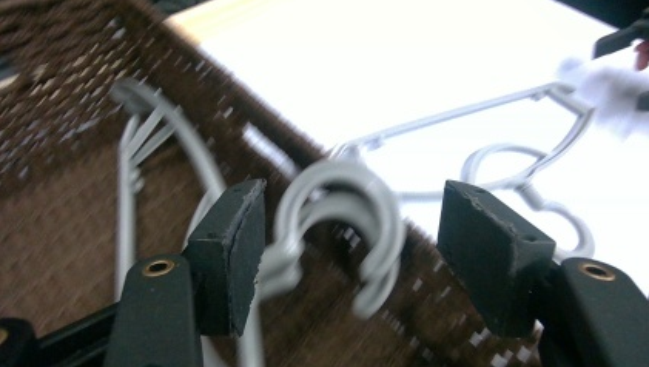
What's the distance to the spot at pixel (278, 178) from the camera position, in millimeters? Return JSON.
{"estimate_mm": 237}
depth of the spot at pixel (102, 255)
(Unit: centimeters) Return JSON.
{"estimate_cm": 24.8}
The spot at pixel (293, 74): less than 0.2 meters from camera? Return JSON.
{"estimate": false}
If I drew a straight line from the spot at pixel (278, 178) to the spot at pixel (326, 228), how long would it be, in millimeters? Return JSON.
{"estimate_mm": 49}
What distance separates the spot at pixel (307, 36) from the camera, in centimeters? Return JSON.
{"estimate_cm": 43.8}
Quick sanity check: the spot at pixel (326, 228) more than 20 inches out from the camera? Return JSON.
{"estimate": false}
